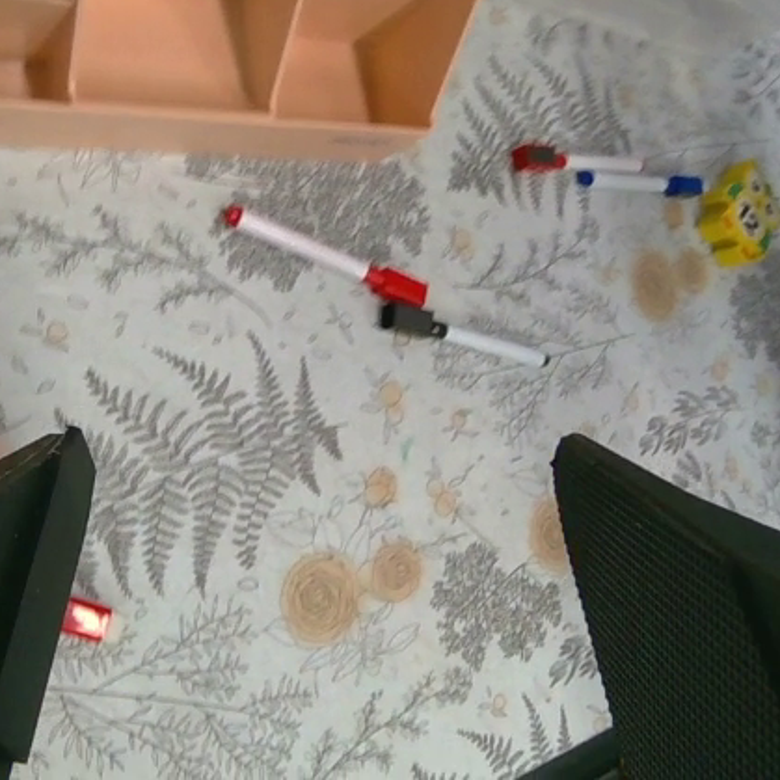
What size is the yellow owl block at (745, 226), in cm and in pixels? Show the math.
Physical span ≈ 5.7 cm
Edges: (717, 181), (762, 254)
Apparent span = √((762 - 717)² + (254 - 181)²) = 86 px
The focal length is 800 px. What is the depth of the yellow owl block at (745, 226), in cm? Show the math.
Depth = focal length × physical span / apparent span = 800 × 5.7 / 86 = 53.0 cm
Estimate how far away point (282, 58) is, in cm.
31.2
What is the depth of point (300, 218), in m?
0.37
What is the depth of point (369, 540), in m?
0.37
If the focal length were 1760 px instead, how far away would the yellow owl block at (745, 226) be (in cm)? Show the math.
Depth = focal length × physical span / apparent span = 1760 × 5.7 / 86 = 116.7 cm
